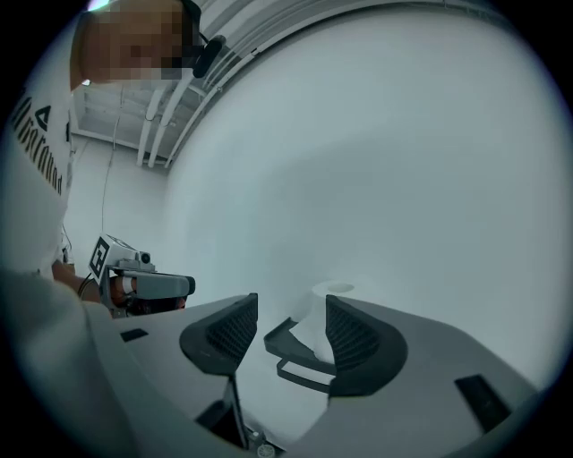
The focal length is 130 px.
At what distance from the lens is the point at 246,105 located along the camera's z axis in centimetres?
51.2

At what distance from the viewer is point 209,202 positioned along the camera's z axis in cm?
56.1

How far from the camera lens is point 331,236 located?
0.840 ft

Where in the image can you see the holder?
(295, 370)

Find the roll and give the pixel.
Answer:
[313,326]

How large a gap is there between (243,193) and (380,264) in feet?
1.349

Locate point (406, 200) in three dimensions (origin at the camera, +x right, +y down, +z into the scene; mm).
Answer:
(204, -47, 187)

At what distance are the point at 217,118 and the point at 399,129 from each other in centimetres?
102.8

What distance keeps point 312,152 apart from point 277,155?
0.352ft

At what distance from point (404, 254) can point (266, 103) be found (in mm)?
664

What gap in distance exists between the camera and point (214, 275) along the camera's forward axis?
484mm

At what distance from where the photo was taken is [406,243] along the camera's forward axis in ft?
0.597

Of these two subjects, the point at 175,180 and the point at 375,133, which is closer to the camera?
the point at 375,133

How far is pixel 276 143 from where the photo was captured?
14.45 inches

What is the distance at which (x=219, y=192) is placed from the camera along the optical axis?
513 mm

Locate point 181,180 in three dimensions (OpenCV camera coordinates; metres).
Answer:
(-0.924, -0.413, 0.955)

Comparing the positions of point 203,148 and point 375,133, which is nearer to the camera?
point 375,133

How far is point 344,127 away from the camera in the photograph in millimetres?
257
